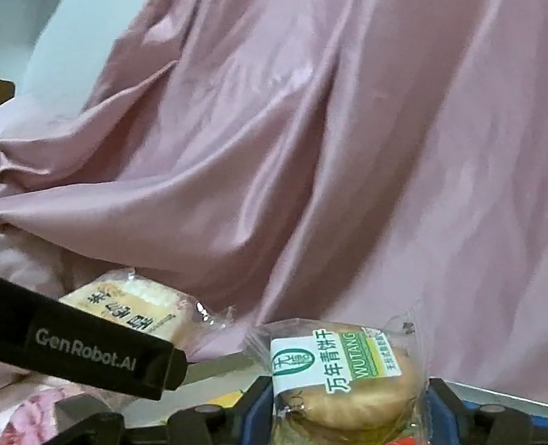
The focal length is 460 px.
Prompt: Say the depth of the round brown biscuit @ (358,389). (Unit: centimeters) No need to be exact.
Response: 12 centimeters

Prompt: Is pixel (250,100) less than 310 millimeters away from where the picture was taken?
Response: no

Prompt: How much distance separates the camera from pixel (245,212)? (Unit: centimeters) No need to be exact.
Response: 45 centimeters

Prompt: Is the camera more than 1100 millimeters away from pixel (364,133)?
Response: no

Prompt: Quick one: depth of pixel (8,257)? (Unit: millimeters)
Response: 392 millimeters

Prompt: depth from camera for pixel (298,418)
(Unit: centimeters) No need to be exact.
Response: 12 centimeters

